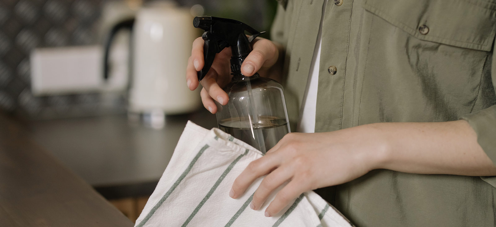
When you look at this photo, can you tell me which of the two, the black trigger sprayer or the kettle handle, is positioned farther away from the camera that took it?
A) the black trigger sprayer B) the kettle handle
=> B
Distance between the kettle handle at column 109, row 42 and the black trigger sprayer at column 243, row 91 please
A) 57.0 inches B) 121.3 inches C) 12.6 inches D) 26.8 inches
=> D
